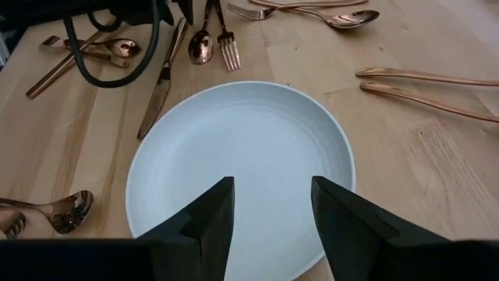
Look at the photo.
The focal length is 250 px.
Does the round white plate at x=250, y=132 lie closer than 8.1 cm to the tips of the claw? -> Nope.
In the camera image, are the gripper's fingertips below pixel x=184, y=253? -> Nope.
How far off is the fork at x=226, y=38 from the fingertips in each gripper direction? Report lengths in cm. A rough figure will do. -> 4 cm to the left / 7 cm up / 27 cm forward.
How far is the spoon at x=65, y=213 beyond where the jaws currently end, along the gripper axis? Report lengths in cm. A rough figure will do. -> Roughly 10 cm.
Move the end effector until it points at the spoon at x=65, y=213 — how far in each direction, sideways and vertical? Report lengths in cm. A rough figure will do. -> 19 cm to the left / 9 cm down.
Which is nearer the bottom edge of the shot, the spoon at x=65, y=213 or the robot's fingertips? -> The spoon at x=65, y=213.
